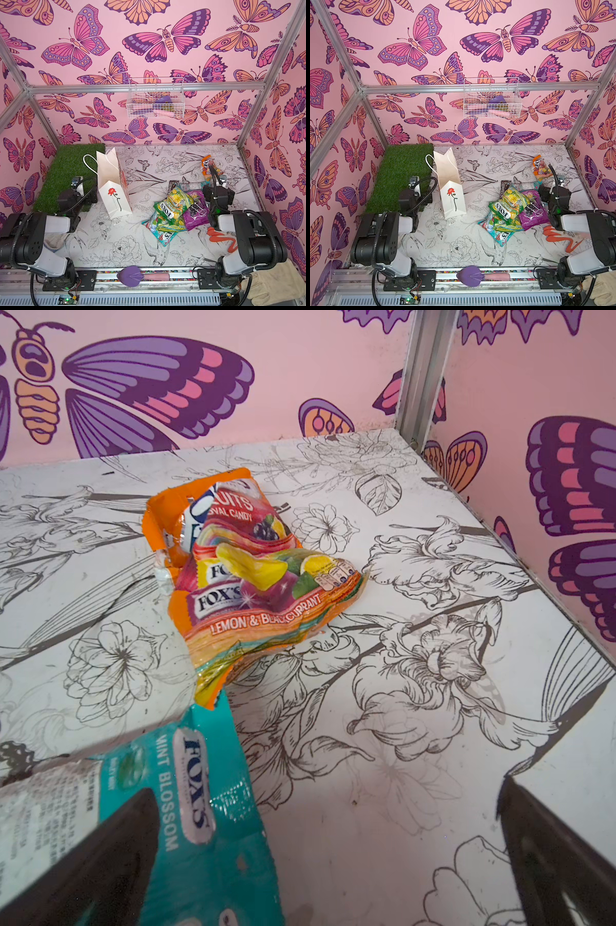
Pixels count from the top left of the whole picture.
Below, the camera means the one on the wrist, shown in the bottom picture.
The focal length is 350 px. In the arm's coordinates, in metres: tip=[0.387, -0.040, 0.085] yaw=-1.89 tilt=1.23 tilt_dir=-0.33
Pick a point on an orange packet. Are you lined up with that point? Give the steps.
Orange packet: at (254, 578)
Spot straight below the gripper: (323, 867)
Gap right in the picture ≈ -0.043 m
Gap up in the picture ≈ 0.120 m
Picture right, in the arm's axes = (cos(yaw), sin(yaw)) = (cos(-1.89), sin(-1.89)) = (-0.314, -0.949)
Picture up, in the arm's axes = (-sin(yaw), cos(yaw)) = (0.949, -0.314)
Move = gap right * picture right + gap up * picture up = -0.043 * (-0.314, -0.949) + 0.120 * (0.949, -0.314) = (0.127, 0.003) m
New position = tip + move = (0.387, -0.040) + (0.127, 0.003) = (0.514, -0.037) m
Distance to move = sqrt(0.127^2 + 0.003^2) = 0.127 m
Lined up (within 0.02 m)? 0.127 >= 0.02, so no
